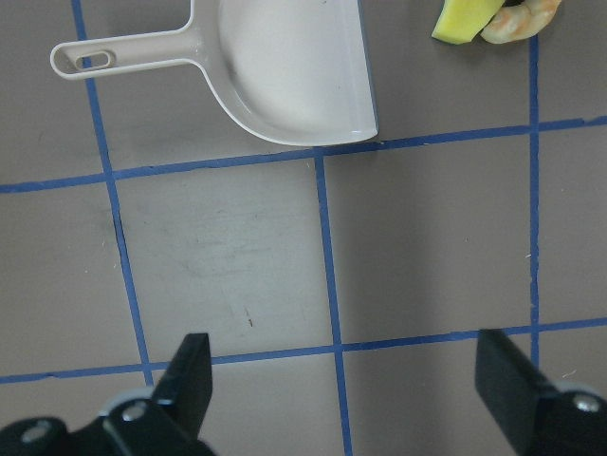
to point at the dustpan how must the gripper move in left right and up down
Use centimeters. Use signs: + is right and down.

(-5.1, -14.4)

How much reach is still needed along the approach axis to get level with the dustpan in centimeters?

35.0

